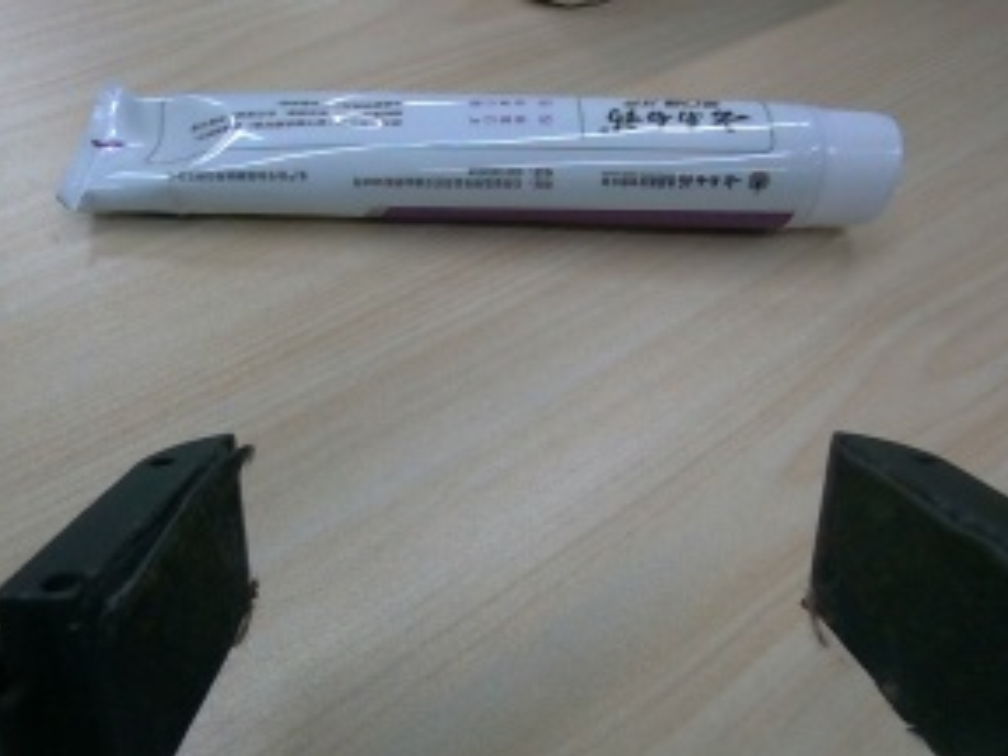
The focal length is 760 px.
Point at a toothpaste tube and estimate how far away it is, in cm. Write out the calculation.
Pixel: (484, 159)
Endpoints: (83, 147), (902, 169)
Size in the image = √((902 − 83)² + (169 − 147)²) = 819 px
True size ≈ 20.0 cm
Depth = focal length × true size / size in the image = 760 × 20.0 / 819 = 18.6 cm
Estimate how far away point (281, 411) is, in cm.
15.5
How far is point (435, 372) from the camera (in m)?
0.164
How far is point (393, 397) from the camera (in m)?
0.159
